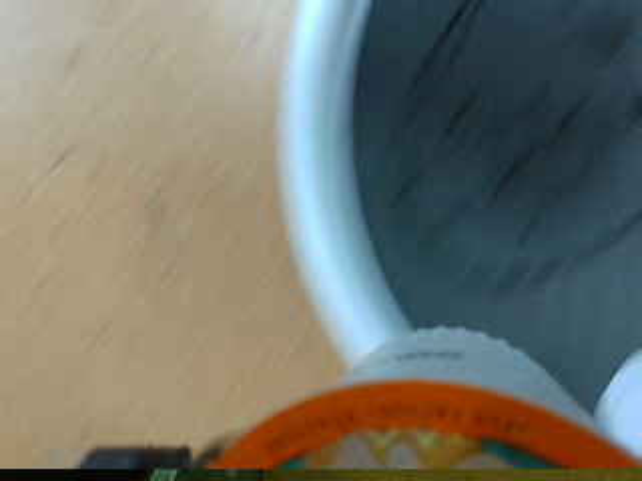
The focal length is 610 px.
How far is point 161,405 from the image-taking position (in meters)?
0.482

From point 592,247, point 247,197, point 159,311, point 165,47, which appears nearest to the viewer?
point 592,247

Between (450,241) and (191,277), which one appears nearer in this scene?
(450,241)

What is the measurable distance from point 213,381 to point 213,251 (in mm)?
113

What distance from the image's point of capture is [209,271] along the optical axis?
41.7cm

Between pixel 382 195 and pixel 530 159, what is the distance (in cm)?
4.4

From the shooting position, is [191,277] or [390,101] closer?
[390,101]

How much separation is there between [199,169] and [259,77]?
0.071m

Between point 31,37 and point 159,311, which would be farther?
point 159,311

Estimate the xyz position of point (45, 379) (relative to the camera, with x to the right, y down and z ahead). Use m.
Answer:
(-0.226, 0.111, 0.487)

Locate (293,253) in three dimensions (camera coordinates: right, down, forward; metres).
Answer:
(-0.025, 0.009, 0.401)

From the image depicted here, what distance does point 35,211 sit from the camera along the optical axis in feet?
1.362

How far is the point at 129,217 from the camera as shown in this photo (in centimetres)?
40.7

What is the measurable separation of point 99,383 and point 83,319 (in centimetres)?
6.0

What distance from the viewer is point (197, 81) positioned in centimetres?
35.8

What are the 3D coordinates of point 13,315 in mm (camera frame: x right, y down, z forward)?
(-237, 57, 461)

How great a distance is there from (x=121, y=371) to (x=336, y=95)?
0.370m

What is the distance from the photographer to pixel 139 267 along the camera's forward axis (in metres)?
0.424

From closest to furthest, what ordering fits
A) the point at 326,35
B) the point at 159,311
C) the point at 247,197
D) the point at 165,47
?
the point at 326,35
the point at 165,47
the point at 247,197
the point at 159,311

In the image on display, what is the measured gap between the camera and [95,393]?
0.487m

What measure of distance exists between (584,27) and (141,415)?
44.2cm

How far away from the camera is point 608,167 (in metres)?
0.173

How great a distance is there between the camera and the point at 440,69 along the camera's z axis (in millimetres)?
167
